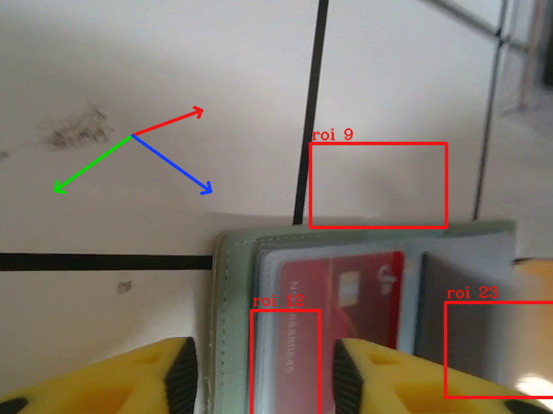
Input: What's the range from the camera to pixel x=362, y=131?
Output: 14 cm
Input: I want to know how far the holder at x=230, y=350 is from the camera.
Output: 11 cm
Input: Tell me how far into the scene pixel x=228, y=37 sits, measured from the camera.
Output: 11 cm
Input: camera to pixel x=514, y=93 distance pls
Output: 19 cm
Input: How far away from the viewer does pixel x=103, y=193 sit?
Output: 9 cm
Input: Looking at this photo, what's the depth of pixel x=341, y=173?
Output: 13 cm
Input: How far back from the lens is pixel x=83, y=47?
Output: 9 cm
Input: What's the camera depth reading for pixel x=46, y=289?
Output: 9 cm
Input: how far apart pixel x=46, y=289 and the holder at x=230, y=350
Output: 5 cm
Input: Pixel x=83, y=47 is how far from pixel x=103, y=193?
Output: 3 cm
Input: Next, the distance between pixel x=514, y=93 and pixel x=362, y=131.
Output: 10 cm
